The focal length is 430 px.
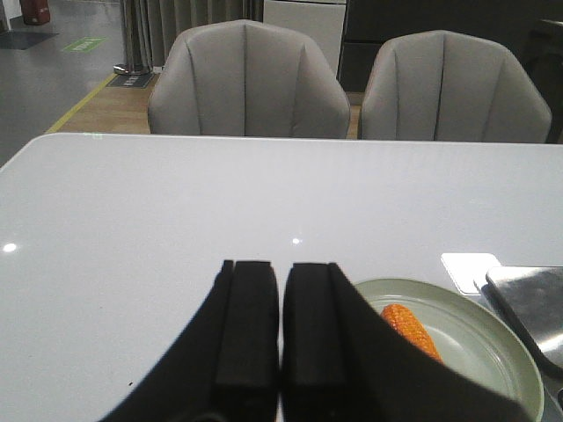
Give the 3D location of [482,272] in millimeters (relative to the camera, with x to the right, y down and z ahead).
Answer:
(228, 92, 494)

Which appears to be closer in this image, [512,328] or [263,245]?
[512,328]

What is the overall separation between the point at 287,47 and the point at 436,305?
2.654ft

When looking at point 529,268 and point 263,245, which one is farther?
point 263,245

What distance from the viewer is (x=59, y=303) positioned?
0.460 meters

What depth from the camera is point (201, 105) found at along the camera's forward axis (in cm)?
108.2

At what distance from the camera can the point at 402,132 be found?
117.6 cm

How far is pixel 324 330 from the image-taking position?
8.8 cm

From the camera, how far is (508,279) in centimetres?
47.2

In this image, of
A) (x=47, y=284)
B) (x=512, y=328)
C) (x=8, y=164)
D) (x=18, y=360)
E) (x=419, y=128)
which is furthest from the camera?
(x=419, y=128)

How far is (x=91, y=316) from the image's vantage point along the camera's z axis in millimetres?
448

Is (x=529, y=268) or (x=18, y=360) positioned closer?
(x=18, y=360)

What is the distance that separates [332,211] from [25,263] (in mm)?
404

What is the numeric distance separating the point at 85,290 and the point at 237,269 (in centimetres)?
43.3

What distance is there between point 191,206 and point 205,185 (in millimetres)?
66

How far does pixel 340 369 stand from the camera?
0.255ft

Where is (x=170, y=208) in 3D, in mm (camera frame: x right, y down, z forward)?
(-163, 25, 630)

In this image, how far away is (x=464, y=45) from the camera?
1.155 metres

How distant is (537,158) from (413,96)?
0.385 metres

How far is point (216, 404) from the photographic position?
6.9 centimetres

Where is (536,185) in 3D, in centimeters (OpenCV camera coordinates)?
(44.2, -1.0, 75.8)

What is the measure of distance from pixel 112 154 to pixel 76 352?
17.05 inches

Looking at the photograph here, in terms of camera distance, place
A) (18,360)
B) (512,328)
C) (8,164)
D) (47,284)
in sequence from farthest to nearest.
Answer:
(8,164) > (47,284) > (512,328) > (18,360)
